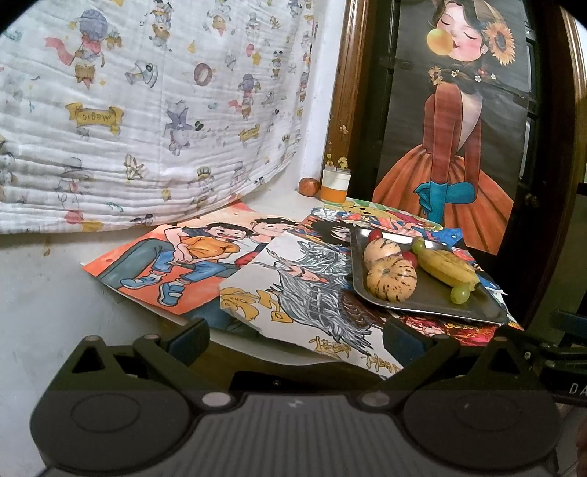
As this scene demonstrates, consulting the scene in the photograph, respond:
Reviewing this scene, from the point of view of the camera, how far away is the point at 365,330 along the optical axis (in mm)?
214

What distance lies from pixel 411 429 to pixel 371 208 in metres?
0.779

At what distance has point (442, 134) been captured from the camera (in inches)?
33.92

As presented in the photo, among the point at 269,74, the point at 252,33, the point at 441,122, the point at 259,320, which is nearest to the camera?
the point at 259,320

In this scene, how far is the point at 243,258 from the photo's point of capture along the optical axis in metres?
0.331

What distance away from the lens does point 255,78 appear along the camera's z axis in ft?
1.355

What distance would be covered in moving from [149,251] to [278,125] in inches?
17.10

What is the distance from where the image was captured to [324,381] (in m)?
0.180

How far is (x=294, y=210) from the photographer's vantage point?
24.90 inches

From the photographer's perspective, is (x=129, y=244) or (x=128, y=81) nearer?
(x=128, y=81)

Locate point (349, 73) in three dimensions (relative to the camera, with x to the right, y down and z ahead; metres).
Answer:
(0.174, -0.584, 0.724)

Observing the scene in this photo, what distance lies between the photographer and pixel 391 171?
0.983m

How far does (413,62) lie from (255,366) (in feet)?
3.771

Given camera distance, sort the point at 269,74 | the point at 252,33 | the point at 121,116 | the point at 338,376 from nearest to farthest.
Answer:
the point at 338,376, the point at 121,116, the point at 252,33, the point at 269,74

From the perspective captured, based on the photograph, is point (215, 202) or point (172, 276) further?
point (215, 202)

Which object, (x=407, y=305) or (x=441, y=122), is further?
(x=441, y=122)

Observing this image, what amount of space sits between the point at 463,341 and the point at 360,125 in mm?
895

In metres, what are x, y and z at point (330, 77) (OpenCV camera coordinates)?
(0.113, -0.582, 0.752)

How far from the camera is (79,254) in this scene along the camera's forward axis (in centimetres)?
23.3

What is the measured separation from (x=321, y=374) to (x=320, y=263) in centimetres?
18.6

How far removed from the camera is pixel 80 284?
0.755 feet

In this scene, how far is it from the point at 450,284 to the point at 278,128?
0.489 m

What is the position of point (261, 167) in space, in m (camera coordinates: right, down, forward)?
(-0.075, -0.189, 0.569)
